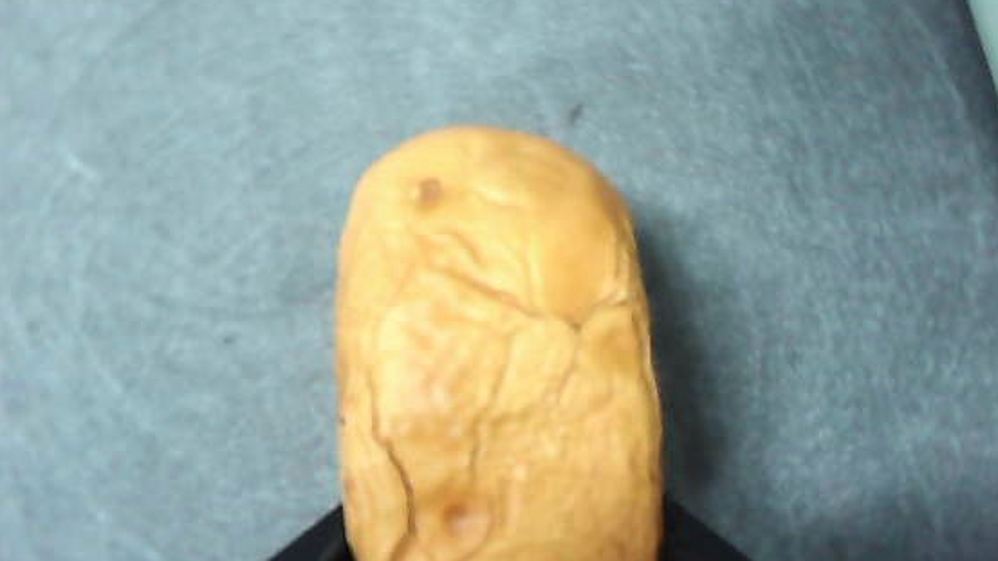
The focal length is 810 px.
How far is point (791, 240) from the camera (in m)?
0.155
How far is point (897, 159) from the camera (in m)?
0.157
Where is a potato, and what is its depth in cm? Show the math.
Position in the image: (497, 426)
Edges: (338, 440), (661, 431)
Size in pixels = sqrt((661 - 338)^2 + (440 - 431)^2) = 323 px
Actual size ≈ 4.2 cm
Distance = focal length * actual size / size in pixels = 810 * 4.2 / 323 = 10.5 cm
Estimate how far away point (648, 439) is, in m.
0.105
